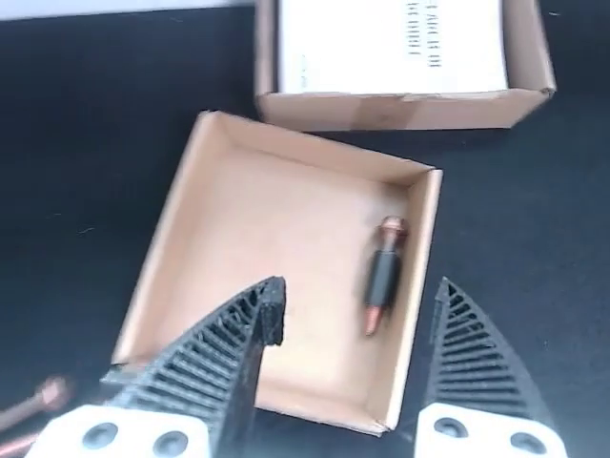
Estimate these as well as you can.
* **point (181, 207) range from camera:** 25.9 cm.
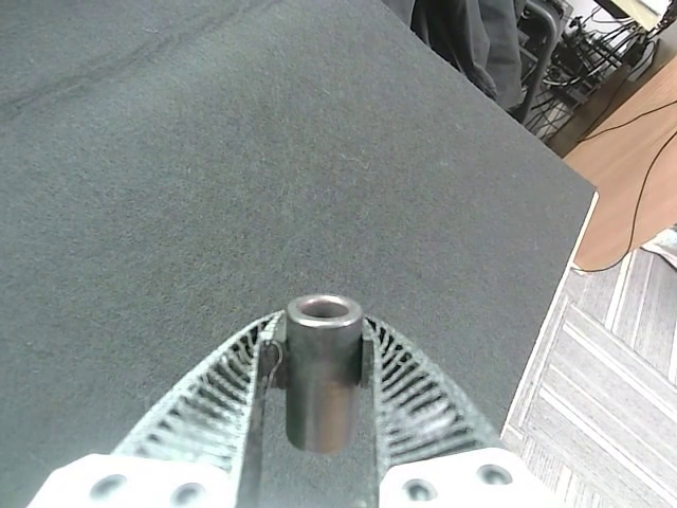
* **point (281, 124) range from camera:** 31.5 cm.
